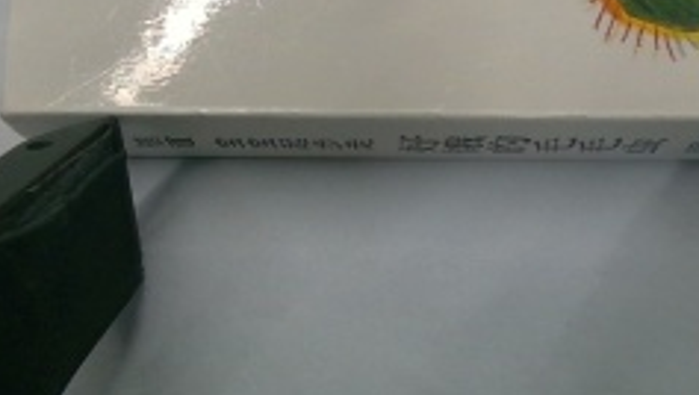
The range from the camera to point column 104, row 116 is 79 mm.
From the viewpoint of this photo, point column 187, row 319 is 87 mm away.
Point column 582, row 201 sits 88 mm from the camera.
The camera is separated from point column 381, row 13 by 84 mm.
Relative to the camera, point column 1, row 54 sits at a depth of 103 mm.
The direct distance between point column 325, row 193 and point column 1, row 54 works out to 57 mm.
